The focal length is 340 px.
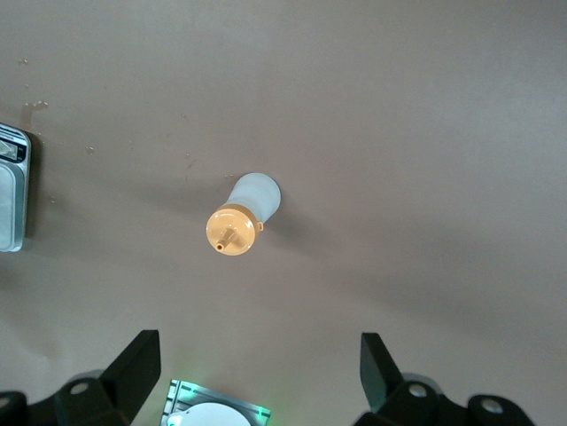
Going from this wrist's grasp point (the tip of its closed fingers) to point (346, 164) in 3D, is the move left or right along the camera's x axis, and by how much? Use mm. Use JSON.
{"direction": "right", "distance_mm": 97}

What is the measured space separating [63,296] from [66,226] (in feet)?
0.448

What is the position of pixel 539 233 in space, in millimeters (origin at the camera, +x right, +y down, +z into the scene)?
(361, 28, 482)

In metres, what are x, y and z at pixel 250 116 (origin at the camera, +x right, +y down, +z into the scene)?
(-0.049, -0.136, 0.476)

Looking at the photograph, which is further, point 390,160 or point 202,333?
point 202,333

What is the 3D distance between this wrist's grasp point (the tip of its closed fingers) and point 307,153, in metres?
0.353

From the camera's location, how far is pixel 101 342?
624 millimetres

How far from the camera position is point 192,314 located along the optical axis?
1.919ft

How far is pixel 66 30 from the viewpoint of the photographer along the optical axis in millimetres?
468

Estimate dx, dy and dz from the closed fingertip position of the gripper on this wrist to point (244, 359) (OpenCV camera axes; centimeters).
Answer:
(-6.2, 19.6, 43.8)

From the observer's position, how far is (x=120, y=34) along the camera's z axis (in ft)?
1.515

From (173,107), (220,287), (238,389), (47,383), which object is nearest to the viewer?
(173,107)

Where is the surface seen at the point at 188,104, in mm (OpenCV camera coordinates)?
(-137, -154, 480)

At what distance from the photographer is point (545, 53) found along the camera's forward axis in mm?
416

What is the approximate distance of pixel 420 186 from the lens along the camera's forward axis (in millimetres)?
480

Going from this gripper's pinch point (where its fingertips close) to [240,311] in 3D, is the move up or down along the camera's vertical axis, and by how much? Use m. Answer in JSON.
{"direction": "down", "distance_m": 0.101}

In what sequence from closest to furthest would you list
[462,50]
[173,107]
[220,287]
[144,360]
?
[144,360] < [462,50] < [173,107] < [220,287]

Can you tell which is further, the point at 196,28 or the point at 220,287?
the point at 220,287

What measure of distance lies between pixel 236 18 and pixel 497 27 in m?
0.323

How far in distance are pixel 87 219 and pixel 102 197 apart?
0.050m

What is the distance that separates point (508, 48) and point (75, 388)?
0.530 m

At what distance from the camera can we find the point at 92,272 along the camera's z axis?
0.581 metres

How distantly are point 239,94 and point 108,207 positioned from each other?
0.275 m

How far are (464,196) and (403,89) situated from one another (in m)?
0.172

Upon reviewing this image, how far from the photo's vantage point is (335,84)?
0.452 m

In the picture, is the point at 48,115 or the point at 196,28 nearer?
the point at 196,28

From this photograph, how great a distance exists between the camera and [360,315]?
1.807ft
